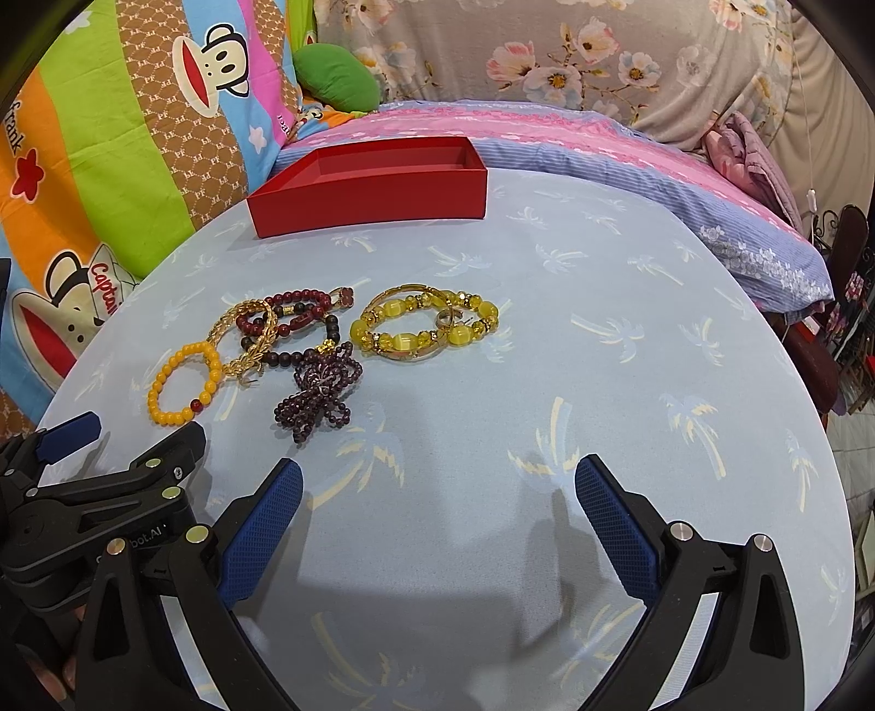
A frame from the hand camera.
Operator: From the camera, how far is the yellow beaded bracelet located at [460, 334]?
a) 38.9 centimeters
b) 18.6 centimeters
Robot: b)
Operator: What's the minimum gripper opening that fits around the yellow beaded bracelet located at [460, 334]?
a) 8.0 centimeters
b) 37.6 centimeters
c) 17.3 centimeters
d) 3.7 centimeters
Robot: d)
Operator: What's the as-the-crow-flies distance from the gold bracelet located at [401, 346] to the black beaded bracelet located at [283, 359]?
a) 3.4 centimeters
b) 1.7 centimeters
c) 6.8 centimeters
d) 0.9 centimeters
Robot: c)
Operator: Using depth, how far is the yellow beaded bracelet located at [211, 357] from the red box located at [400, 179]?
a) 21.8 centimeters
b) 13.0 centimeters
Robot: a)
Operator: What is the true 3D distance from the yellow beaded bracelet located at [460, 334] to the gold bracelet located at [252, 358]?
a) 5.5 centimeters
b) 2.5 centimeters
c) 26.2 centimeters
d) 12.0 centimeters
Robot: d)
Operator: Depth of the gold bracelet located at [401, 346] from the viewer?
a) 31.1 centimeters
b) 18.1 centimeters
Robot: b)
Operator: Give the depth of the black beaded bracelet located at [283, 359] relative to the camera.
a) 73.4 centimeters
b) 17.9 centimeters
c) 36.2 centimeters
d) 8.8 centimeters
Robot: b)
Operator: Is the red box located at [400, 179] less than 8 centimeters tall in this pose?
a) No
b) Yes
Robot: b)
